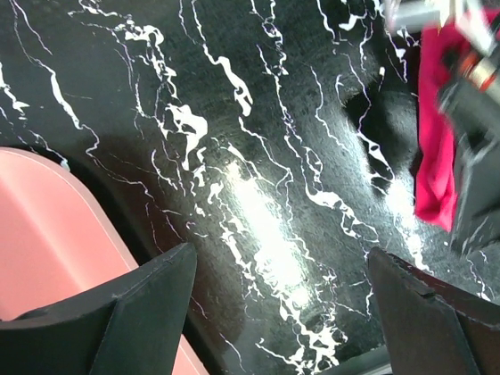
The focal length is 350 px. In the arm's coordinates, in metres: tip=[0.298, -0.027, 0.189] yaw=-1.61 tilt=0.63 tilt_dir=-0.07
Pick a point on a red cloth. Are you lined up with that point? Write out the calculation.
Red cloth: at (437, 196)
Where the gripper would land, going straight down: (279, 184)
Gap right in the image ≈ 0.138 m
Gap up in the image ≈ -0.005 m
Image right, in the arm's axes = (cos(yaw), sin(yaw)) = (cos(-1.61), sin(-1.61)) = (-0.039, -0.999)
Image up, in the arm's axes = (-sin(yaw), cos(yaw)) = (0.999, -0.039)
Move = gap right × image right + gap up × image up = 0.138 × (-0.039, -0.999) + (-0.005) × (0.999, -0.039) = (-0.010, -0.138) m
Goal = tip + move = (0.298, -0.027) + (-0.010, -0.138) = (0.288, -0.165) m
Length of the move = √((-0.010)² + (-0.138)²) = 0.138 m
Lined up (within 0.02 m)? 0.138 ≥ 0.02, so no
